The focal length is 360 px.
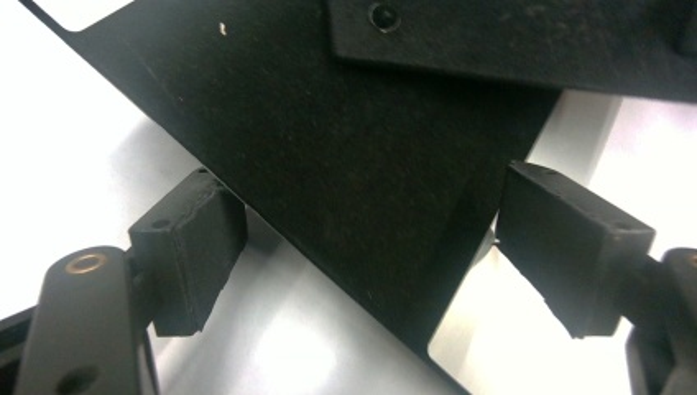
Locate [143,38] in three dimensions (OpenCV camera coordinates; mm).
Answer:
(-46, -36, 79)

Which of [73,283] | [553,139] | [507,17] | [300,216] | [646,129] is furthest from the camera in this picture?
[646,129]

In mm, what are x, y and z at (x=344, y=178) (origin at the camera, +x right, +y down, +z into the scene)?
(-1, -4, 83)

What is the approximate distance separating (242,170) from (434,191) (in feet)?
0.150

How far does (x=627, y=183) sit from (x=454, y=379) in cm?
12.5

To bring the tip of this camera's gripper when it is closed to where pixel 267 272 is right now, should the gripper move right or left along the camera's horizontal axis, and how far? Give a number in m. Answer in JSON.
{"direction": "left", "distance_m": 0.027}

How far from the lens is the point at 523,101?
10.3 cm

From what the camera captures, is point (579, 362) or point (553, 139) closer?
point (579, 362)

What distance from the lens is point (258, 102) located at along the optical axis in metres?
0.082

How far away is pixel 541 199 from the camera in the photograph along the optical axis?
0.073 m

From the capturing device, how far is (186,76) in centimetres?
8.0

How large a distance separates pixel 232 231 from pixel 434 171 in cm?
5.1

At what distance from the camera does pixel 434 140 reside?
91mm

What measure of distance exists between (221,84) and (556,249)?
0.262 ft

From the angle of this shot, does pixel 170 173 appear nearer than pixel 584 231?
No

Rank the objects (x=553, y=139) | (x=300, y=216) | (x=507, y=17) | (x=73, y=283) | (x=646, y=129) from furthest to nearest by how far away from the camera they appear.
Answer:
(x=646, y=129) > (x=553, y=139) > (x=507, y=17) > (x=300, y=216) > (x=73, y=283)

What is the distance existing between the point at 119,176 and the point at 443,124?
9.1cm

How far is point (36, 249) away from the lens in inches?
3.41

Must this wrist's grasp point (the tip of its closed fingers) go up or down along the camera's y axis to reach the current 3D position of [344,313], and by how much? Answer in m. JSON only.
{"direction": "down", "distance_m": 0.037}

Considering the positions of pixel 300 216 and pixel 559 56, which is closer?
pixel 300 216

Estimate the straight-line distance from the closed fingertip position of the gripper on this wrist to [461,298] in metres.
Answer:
0.047

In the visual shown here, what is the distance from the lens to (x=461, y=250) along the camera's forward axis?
87mm

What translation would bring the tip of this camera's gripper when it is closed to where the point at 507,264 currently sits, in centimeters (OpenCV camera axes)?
(4.7, 2.6, 0.9)

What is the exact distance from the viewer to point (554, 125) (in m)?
0.163

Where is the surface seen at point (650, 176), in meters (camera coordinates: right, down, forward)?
(0.140, -0.010, 0.164)

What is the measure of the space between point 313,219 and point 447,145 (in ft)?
0.132

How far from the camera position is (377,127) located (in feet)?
0.289
